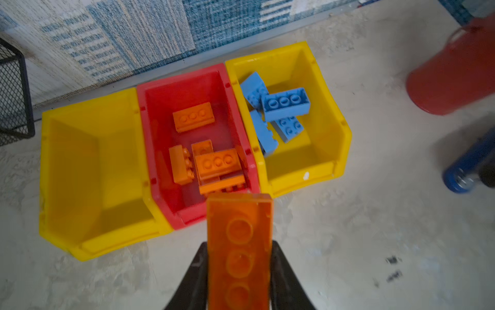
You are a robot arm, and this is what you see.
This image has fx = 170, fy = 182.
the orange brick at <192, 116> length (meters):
0.063
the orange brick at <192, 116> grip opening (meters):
0.034
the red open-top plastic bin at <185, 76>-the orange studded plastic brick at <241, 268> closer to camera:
orange studded plastic brick
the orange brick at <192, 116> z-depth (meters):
0.283
